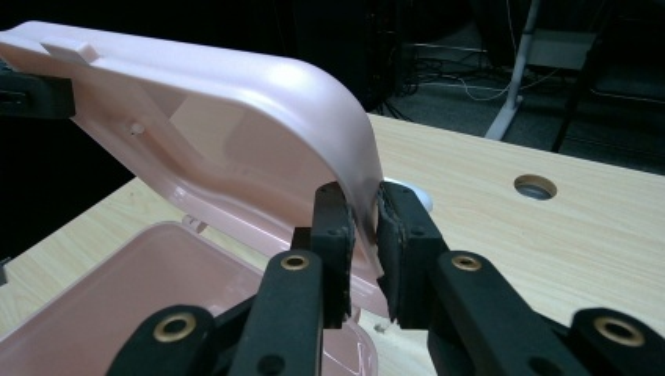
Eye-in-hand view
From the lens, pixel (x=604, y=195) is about 41 cm away.
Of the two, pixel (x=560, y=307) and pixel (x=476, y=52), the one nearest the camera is pixel (x=560, y=307).
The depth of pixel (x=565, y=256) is 36 cm.
